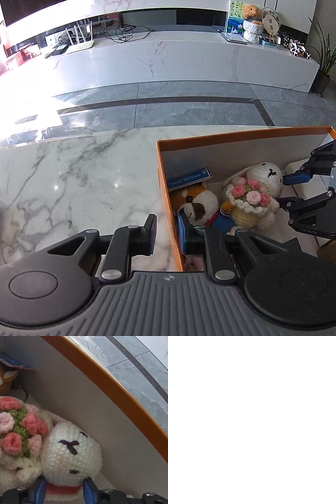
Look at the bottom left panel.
distance camera the crocheted rabbit @ [70, 458]
It's 14.3 cm away.
Find the true width of the crocheted rabbit @ [70, 458].
5.1 cm, roughly.
Which is further into the scene, the orange-rimmed box @ [118, 388] or the blue hang-tag @ [7, 359]?
The blue hang-tag is further.
What's the as-the-crow-flies distance from the crocheted rabbit @ [70, 458] to the orange-rimmed box @ [118, 388]?
It's about 6.3 cm.
